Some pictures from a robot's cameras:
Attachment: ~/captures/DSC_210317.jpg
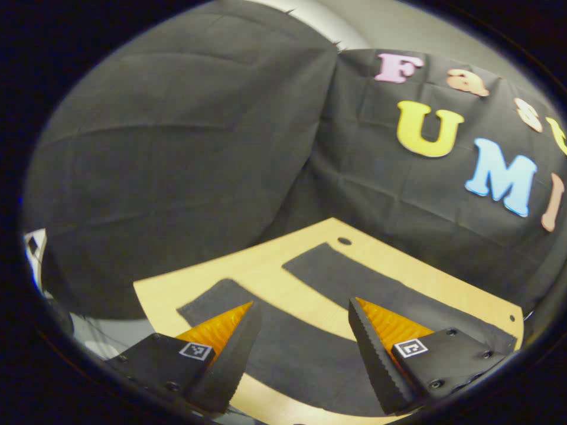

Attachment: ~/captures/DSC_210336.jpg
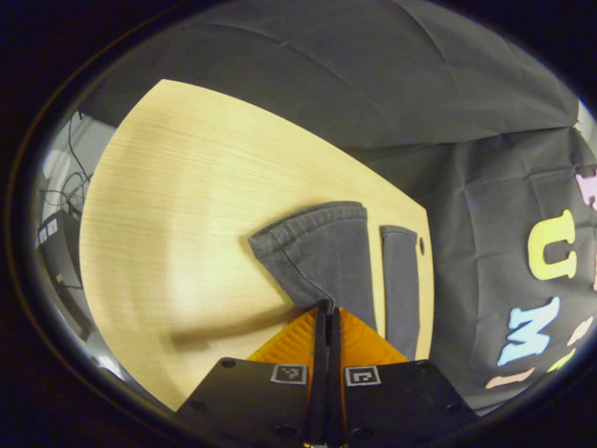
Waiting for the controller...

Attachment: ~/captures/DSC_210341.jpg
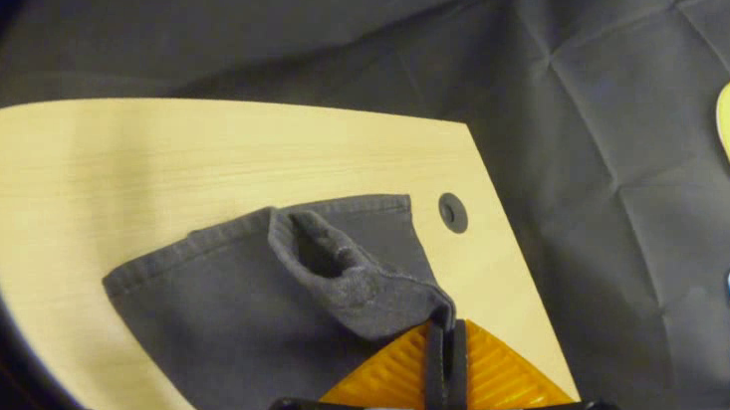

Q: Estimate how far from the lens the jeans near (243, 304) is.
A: 215 mm
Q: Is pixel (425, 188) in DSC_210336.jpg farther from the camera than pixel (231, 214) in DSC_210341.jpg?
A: yes
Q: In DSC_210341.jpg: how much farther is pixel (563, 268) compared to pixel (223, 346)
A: 426 mm
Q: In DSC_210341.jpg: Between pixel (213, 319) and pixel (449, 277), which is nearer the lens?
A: pixel (213, 319)
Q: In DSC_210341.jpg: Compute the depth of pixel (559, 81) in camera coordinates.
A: 632 mm
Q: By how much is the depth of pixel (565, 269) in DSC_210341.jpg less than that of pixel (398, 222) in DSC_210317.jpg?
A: 306 mm
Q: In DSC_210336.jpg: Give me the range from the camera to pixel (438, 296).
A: 706 mm
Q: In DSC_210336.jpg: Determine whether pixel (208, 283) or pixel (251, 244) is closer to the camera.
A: pixel (208, 283)
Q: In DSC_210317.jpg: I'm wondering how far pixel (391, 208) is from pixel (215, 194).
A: 1034 mm
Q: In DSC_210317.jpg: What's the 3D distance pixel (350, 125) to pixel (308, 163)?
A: 496 mm
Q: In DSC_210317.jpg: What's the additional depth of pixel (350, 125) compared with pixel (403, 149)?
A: 259 mm
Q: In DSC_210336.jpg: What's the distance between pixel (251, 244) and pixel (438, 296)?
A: 961 mm
